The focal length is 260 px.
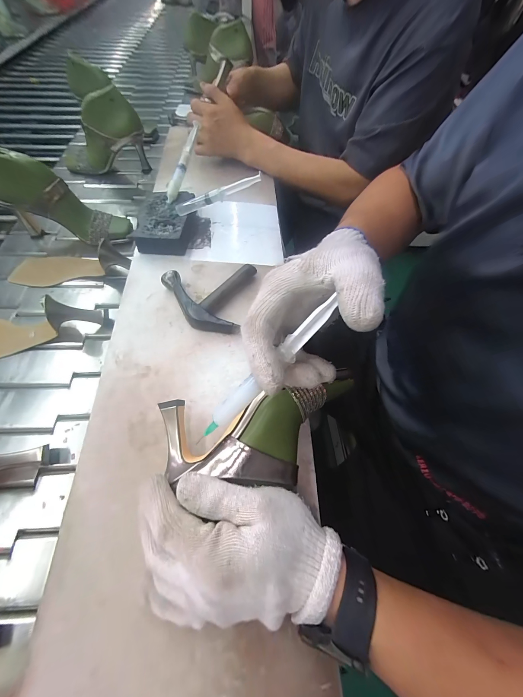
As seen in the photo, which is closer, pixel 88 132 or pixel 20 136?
pixel 88 132

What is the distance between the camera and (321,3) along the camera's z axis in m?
0.523

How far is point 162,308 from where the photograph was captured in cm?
38.2

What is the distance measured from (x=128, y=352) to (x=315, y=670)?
1.177 ft

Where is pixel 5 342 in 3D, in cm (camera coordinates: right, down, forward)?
(-39.2, -1.0, 40.4)

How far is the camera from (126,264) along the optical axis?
1.517ft

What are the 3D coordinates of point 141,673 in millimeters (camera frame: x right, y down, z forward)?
(-93, 254, 205)

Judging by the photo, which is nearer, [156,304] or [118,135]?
[156,304]

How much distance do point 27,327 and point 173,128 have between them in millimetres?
632

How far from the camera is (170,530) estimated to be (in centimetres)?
18.7

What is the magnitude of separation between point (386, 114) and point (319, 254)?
47.6 centimetres

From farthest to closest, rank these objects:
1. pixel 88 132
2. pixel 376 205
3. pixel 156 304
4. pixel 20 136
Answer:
1. pixel 20 136
2. pixel 88 132
3. pixel 156 304
4. pixel 376 205

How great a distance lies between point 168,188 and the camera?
452 millimetres

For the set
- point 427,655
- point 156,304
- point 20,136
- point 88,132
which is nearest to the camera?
point 427,655

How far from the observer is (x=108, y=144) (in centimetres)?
59.6

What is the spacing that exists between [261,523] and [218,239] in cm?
42.8

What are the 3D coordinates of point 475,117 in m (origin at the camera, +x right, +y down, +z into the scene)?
(0.200, -0.216, 0.247)

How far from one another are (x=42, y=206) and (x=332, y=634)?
27.27 inches

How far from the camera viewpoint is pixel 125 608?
8.76 inches

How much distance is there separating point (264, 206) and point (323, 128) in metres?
0.350

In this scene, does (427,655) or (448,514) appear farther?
(448,514)

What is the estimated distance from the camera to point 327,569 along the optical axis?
187mm

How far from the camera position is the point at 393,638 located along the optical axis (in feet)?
0.570
